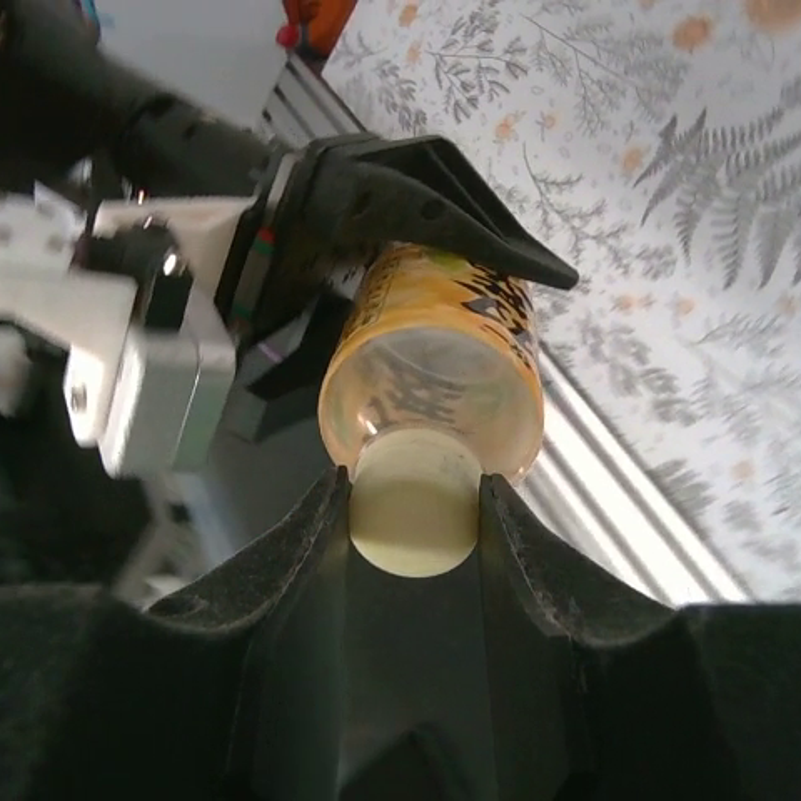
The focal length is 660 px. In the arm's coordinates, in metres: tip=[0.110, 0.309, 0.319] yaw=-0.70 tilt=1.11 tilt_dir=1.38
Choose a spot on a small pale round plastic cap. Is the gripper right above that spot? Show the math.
Small pale round plastic cap: at (413, 508)
Where the gripper would land: (417, 482)
Error right in the image ≈ 0.023 m
Error up in the image ≈ -0.001 m
Image right, in the arm's axes = (cos(yaw), sin(yaw)) = (cos(-0.70), sin(-0.70)) = (0.765, -0.644)
Image up, in the arm's axes = (-sin(yaw), cos(yaw)) = (0.644, 0.765)
Move = error right * image right + error up * image up = 0.023 * (0.765, -0.644) + (-0.001) * (0.644, 0.765) = (0.017, -0.016) m
Goal = tip + move = (0.110, 0.309) + (0.017, -0.016) = (0.127, 0.293) m
Length of the move = sqrt(0.017^2 + (-0.016)^2) = 0.023 m
Lined up (within 0.02 m)? 0.023 >= 0.02, so no
